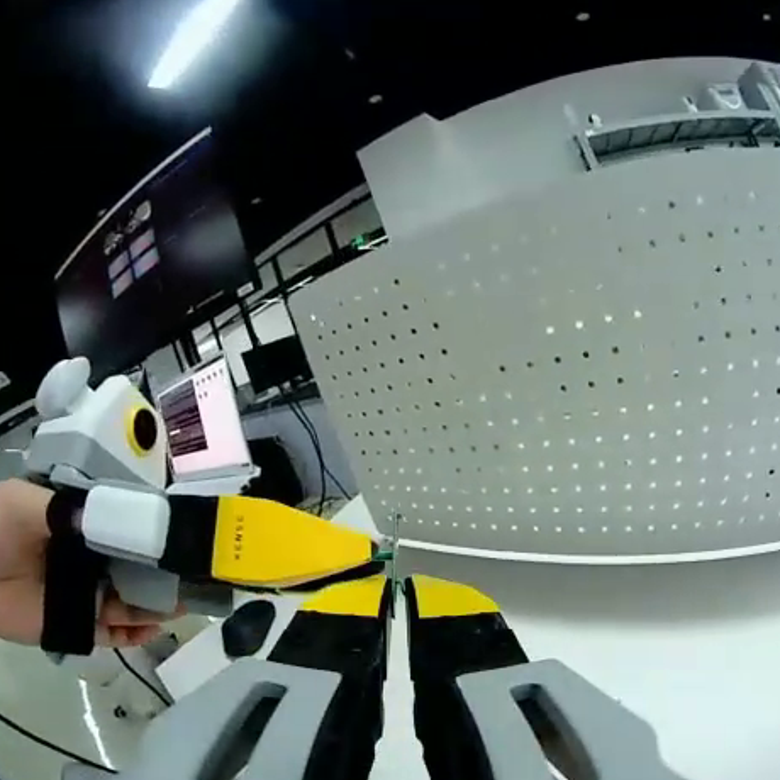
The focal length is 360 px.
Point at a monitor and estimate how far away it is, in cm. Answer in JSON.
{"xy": [275, 363], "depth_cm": 279.9}
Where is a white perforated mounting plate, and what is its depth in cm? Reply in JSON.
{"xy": [645, 356], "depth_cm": 22.9}
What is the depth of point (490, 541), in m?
0.39
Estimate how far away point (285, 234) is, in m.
4.04
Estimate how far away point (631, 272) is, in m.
0.21
